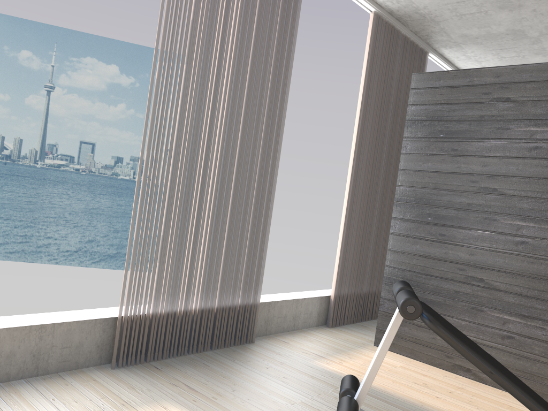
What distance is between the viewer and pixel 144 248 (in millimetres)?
2606

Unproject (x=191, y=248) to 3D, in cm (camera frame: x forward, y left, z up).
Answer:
(290, 50, -26)

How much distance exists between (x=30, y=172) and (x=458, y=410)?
102 ft

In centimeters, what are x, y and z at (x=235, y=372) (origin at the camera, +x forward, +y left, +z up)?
(274, 22, -97)

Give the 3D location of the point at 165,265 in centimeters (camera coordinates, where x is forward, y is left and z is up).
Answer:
(272, 62, -34)

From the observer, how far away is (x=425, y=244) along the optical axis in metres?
3.50

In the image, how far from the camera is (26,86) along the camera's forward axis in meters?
28.9

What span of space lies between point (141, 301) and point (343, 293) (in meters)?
2.07

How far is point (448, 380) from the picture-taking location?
3.12 meters

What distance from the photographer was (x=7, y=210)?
28901 millimetres

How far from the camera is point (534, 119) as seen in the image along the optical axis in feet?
10.1

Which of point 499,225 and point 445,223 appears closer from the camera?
point 499,225

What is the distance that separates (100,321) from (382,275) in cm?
289

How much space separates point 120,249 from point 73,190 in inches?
185

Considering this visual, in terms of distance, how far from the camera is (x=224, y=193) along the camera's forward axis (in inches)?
120

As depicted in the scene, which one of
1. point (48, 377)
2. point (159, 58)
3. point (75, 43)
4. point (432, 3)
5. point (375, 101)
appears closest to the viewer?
point (48, 377)

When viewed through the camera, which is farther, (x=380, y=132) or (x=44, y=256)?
(x=44, y=256)

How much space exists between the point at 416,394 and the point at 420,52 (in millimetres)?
3310

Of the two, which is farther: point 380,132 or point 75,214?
point 75,214

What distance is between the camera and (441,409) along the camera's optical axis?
8.60ft

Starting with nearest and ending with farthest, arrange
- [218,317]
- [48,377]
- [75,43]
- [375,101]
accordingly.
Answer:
[48,377]
[218,317]
[375,101]
[75,43]

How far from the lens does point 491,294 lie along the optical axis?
317 centimetres

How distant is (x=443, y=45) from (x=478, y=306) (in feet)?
8.91
